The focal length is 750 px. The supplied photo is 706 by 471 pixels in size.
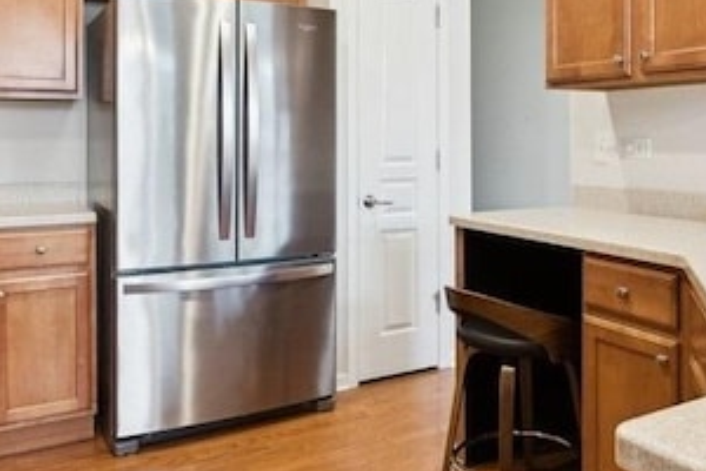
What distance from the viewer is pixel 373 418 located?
3.34 meters

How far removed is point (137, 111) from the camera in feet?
9.60

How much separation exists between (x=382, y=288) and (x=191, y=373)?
1.03 m

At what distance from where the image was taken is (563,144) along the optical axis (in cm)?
513

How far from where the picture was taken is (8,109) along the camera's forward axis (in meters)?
3.50

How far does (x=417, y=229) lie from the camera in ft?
12.6

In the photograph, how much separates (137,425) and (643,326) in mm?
2002

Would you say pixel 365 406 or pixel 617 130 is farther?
pixel 365 406

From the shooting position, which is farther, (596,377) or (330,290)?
(330,290)

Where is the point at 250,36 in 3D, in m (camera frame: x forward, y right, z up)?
(3.06, -0.41, 0.81)

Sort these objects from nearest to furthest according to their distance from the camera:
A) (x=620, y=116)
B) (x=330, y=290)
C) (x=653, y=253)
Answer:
(x=653, y=253) → (x=620, y=116) → (x=330, y=290)

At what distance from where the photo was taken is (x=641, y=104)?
2658 millimetres

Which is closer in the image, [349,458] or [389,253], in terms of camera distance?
[349,458]

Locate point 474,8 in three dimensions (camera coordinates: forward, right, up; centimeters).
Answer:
(586, 98, 184)

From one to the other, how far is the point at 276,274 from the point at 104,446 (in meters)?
0.90

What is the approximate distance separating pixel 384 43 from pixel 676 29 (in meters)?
1.77

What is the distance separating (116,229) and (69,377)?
24.7 inches

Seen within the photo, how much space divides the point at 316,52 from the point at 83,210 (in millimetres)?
1229

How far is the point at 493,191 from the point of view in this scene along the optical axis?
592 centimetres

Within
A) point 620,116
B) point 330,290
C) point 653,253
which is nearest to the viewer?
point 653,253

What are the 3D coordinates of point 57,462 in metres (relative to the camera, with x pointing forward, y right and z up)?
(3.07, -1.06, -0.81)

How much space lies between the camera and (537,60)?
5280mm

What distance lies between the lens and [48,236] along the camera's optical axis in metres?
3.07
